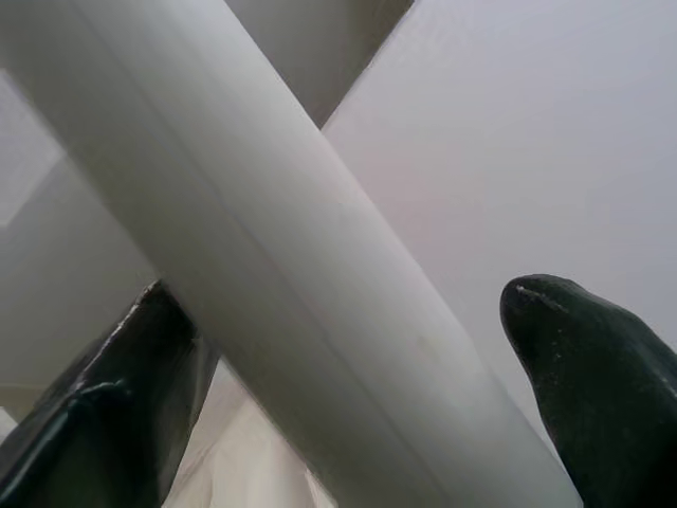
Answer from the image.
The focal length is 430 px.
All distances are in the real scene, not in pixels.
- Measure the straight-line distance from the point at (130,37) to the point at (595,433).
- Roughly 0.093 m.
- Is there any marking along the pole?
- Yes, a thin darker line runs lengthwise along it.
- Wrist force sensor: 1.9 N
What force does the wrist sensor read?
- 1.9 N
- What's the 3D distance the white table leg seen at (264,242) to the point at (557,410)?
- Roughly 0.061 m.
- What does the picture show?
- A thick white pole runs diagonally across a close-up view, between two dark gripper fingers, with pale flat surfaces behind it.
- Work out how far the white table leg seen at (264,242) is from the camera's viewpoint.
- Roughly 0.060 m.
